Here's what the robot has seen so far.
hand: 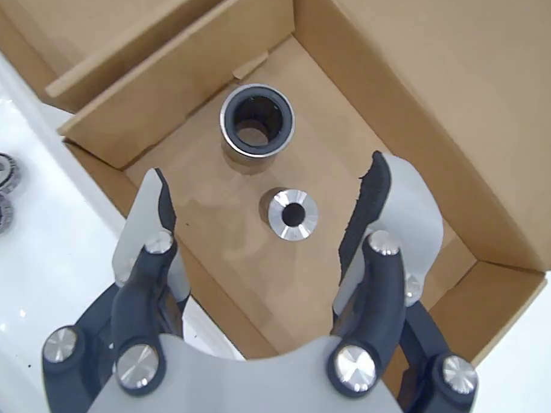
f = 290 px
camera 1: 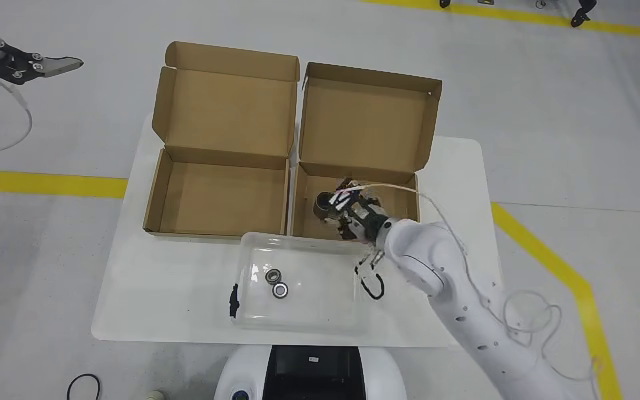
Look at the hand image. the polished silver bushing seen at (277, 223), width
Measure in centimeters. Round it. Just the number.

4

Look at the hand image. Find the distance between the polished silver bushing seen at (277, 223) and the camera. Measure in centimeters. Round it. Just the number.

21

